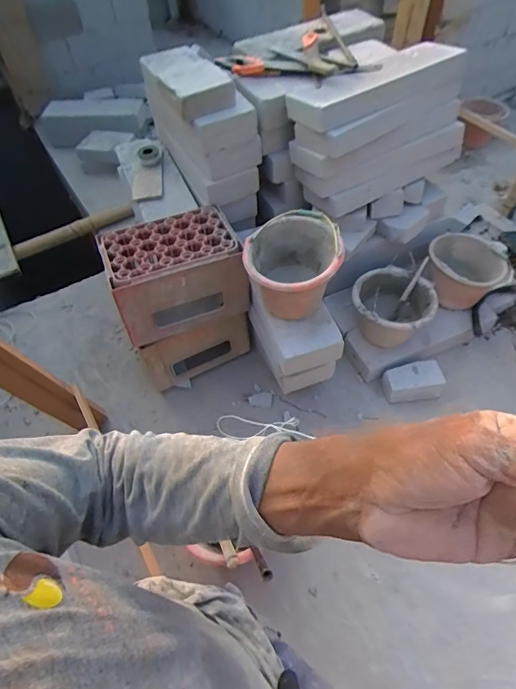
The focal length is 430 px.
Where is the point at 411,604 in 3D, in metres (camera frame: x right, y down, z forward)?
(0.466, 0.785, 1.311)

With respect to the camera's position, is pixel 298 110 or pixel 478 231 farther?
pixel 478 231

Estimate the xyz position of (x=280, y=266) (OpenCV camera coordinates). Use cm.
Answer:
(7.7, -26.4, 147.2)

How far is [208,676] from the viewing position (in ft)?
1.04

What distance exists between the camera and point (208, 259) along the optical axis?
1.37 meters

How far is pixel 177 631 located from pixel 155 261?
118.9 centimetres

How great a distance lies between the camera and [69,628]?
0.732ft

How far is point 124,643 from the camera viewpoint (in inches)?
9.87

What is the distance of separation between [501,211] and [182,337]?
199.3 centimetres

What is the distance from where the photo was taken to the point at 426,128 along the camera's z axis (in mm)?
1575

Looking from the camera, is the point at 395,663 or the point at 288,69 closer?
the point at 395,663

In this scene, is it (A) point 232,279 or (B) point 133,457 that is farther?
(A) point 232,279

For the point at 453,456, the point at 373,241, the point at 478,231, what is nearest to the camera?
the point at 453,456

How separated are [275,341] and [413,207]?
2.846ft

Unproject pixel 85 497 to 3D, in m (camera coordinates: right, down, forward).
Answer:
(-0.126, 0.112, 0.316)

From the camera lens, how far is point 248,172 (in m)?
1.55

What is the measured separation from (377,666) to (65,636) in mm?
1345

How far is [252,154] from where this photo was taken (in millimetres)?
1504

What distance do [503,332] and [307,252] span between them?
106.0cm

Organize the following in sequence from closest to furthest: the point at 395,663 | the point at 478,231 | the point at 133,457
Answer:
the point at 133,457 → the point at 395,663 → the point at 478,231

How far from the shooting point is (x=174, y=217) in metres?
1.52

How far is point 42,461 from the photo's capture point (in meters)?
0.31

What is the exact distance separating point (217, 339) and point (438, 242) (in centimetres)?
101.9
